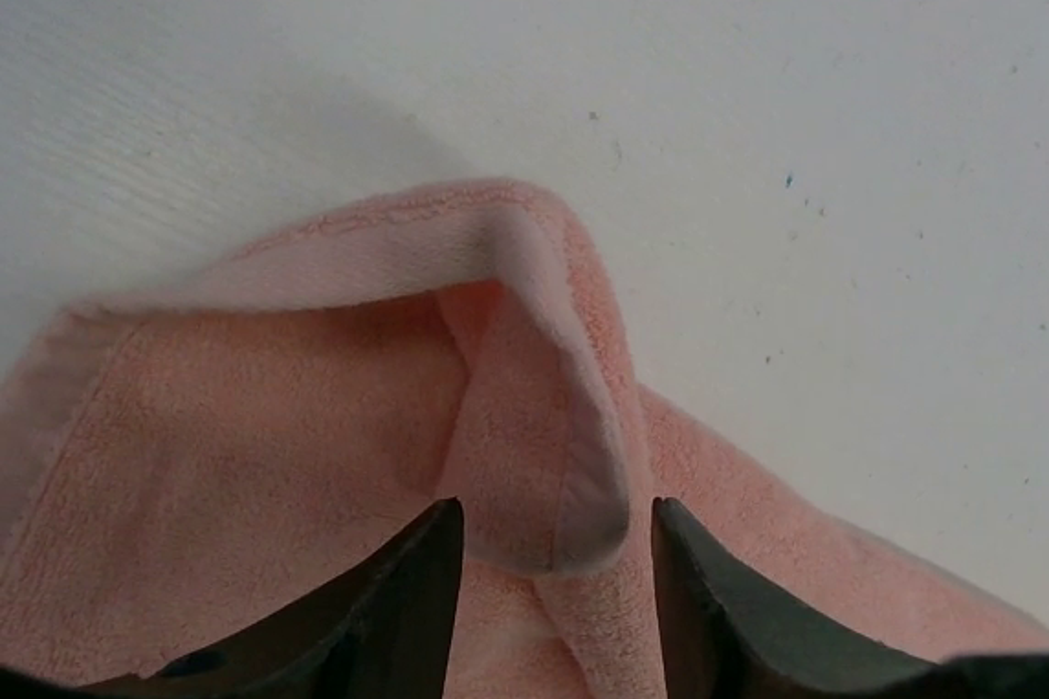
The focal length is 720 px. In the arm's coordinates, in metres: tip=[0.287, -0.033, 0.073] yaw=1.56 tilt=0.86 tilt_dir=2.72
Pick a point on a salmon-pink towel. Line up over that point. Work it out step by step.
Salmon-pink towel: at (276, 422)
Spot straight below the gripper: (529, 491)
Offset right in the image ≈ -0.052 m
Offset up in the image ≈ 0.014 m
Image right, in the arm's axes = (cos(yaw), sin(yaw)) = (cos(1.56), sin(1.56)) = (0.011, 1.000)
Image up, in the arm's axes = (-sin(yaw), cos(yaw)) = (-1.000, 0.011)
Move = offset right × image right + offset up × image up = -0.052 × (0.011, 1.000) + 0.014 × (-1.000, 0.011) = (-0.015, -0.052) m
Goal = tip + move = (0.287, -0.033) + (-0.015, -0.052) = (0.272, -0.085) m
Distance to move = √((-0.015)² + (-0.052)²) = 0.054 m
Lined up to begin with (within 0.02 m)? 0.054 ≥ 0.02, so no
